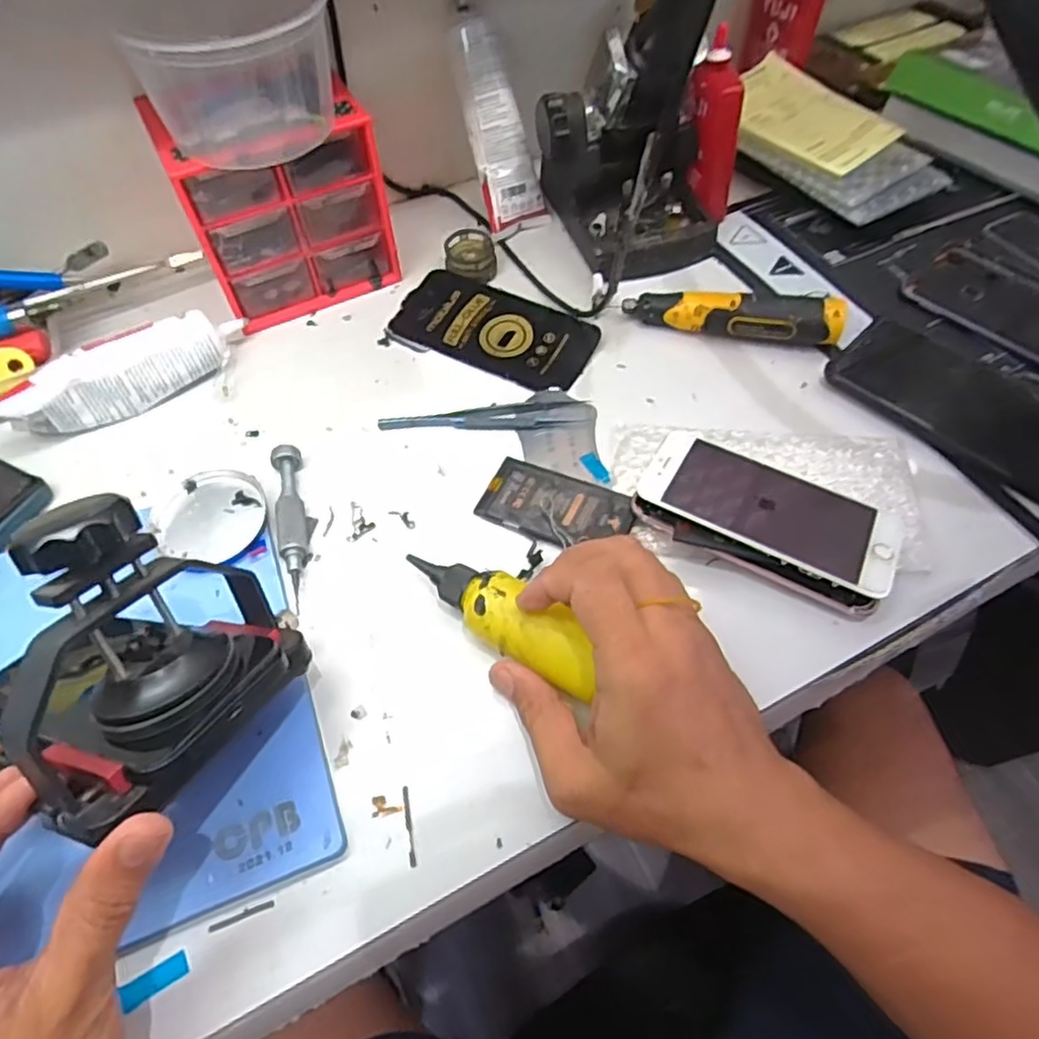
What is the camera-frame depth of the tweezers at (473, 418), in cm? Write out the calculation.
Edges: (379, 429), (591, 403)
Real size across the view ≈ 13.6 cm
Apparent size = √((591 - 379)² + (429 - 403)²) = 214 px
Focal length ≈ 670 px
Distance from the camera = focal length × real size / apparent size = 670 × 13.6 / 214 = 42.6 cm
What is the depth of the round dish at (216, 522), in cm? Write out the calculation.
Edges: (152, 516), (267, 516)
Real size across the view ≈ 6.6 cm
Apparent size = 267 - 152 = 115 px
Distance from the camera = focal length × real size / apparent size = 670 × 6.6 / 115 = 38.5 cm
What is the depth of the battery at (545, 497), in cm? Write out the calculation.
Edges: (487, 486), (630, 531)
Real size across the view ≈ 8.6 cm
Apparent size = √((630 - 487)² + (531 - 486)²) = 150 px
Distance from the camera = focal length × real size / apparent size = 670 × 8.6 / 150 = 38.4 cm
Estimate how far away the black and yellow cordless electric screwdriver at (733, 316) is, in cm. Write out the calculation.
Edges: (622, 312), (846, 320)
Real size across the view ≈ 15.3 cm
Apparent size = √((846 - 622)² + (320 - 312)²) = 224 px
Distance from the camera = focal length × real size / apparent size = 670 × 15.3 / 224 = 45.8 cm
